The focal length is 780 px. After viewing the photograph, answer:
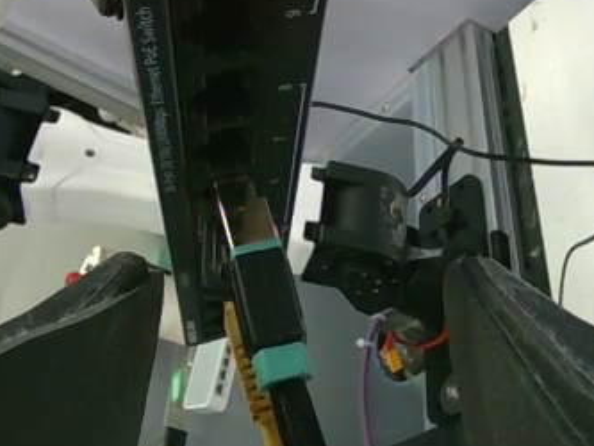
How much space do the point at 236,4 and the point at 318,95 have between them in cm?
77.0

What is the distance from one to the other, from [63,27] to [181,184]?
704 millimetres

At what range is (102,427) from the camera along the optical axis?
4.21 inches

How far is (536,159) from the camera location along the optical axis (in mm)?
595

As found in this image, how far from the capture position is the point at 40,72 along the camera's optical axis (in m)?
0.790

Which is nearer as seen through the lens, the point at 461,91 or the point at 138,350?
the point at 138,350

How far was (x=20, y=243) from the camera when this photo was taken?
2574 mm

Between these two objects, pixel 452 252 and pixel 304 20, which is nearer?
pixel 304 20

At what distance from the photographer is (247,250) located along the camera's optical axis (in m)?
0.124

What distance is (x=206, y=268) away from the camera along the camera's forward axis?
153mm

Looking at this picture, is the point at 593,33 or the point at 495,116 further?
the point at 495,116

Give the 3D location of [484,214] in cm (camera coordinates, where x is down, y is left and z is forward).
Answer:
(-0.7, -14.8, 60.8)

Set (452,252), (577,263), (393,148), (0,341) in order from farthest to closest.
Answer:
(393,148)
(452,252)
(577,263)
(0,341)

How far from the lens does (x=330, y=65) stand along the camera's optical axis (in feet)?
2.681

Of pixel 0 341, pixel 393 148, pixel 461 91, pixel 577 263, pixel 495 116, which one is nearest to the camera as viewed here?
pixel 0 341

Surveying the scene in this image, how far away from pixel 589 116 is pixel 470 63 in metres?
0.173

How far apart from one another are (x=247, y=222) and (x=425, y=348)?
19.76 inches

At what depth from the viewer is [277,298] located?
122 millimetres

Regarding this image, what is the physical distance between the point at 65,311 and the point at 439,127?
2.101 feet

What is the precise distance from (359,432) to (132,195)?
293 mm

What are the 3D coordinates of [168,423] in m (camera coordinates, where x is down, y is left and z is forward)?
(0.246, 0.157, 0.978)

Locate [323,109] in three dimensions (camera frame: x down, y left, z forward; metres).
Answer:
(-0.130, -0.031, 0.875)

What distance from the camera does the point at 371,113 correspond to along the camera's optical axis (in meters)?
0.860
